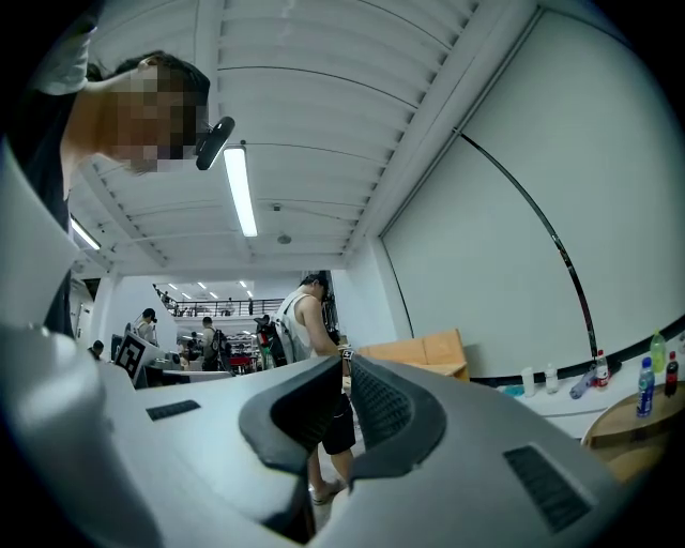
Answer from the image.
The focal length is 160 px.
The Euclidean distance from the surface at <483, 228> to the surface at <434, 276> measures 0.70 m.
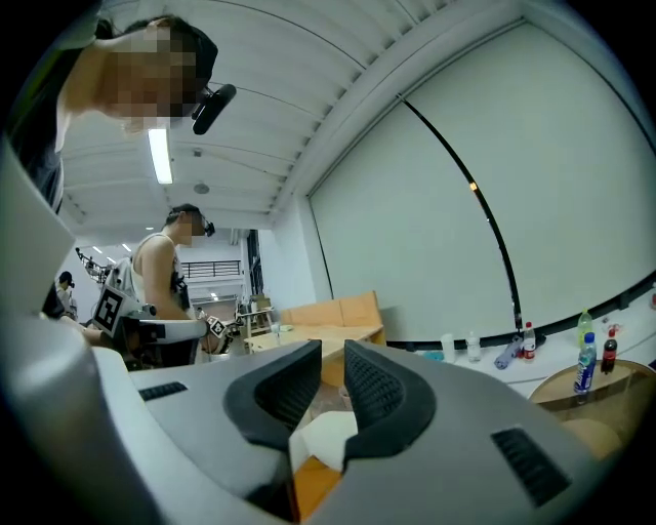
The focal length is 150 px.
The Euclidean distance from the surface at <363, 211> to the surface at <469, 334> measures 1.33 m.
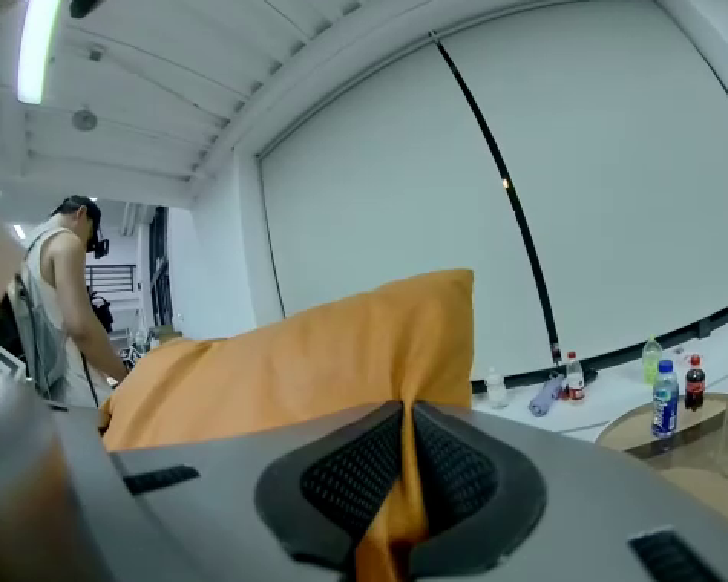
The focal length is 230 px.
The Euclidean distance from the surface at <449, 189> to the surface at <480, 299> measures 0.59 m.
